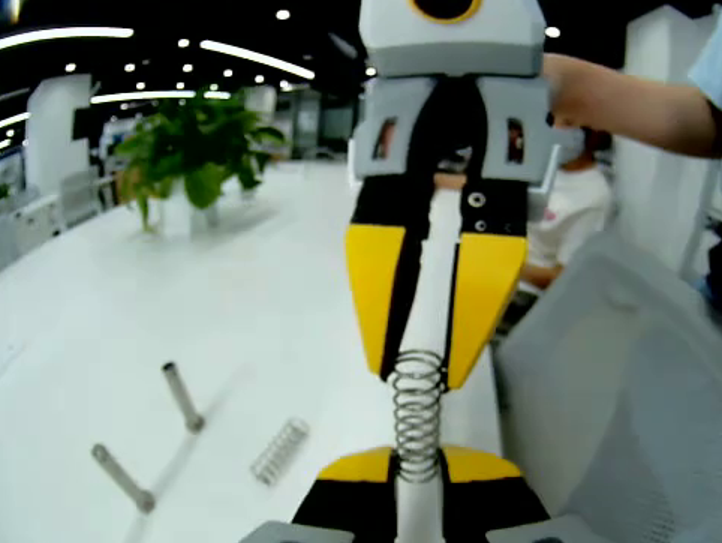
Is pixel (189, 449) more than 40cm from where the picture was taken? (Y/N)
N.
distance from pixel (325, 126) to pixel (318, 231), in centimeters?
About 516.1cm.
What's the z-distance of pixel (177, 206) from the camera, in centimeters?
About 54.7cm.
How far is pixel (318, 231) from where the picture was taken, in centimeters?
About 60.2cm.
